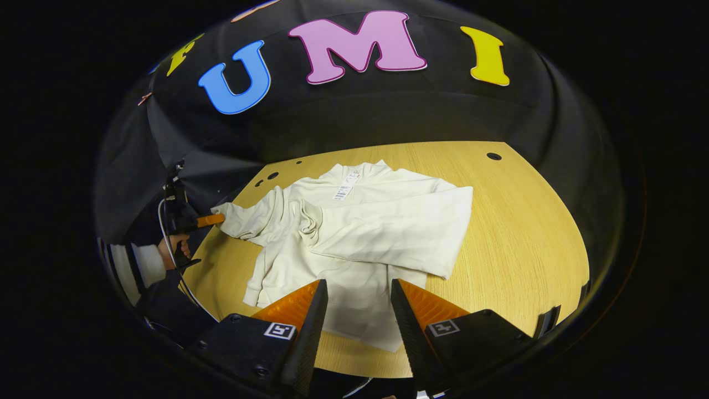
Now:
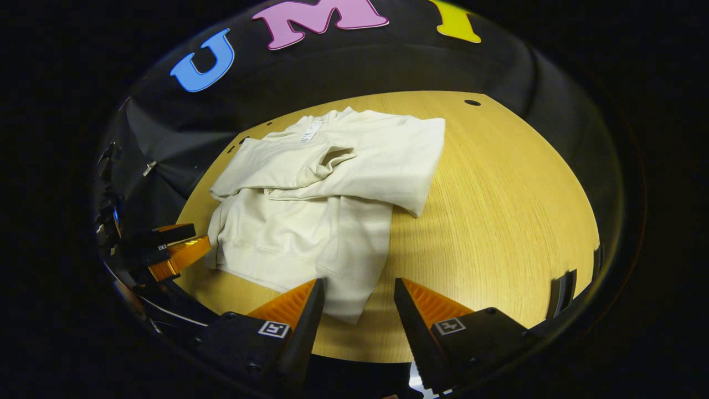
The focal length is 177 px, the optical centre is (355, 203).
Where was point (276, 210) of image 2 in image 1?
[323, 265]
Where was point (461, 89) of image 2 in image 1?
[483, 138]
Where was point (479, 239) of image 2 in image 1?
[488, 294]
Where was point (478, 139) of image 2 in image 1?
[497, 203]
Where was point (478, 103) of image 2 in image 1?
[499, 156]
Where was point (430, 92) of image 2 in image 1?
[454, 142]
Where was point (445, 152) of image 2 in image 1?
[469, 219]
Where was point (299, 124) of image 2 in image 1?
[333, 173]
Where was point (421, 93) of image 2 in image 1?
[446, 144]
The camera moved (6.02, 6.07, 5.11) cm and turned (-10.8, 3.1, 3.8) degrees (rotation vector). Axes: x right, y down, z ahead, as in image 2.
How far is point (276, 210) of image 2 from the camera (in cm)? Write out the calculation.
Same point in image 1: (323, 265)
Lens distortion: too large to triangulate
Depth by eye ≈ 27.8 cm
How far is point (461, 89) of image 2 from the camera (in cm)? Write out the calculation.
Same point in image 1: (483, 138)
Lens distortion: too large to triangulate
Depth by eye ≈ 44.4 cm
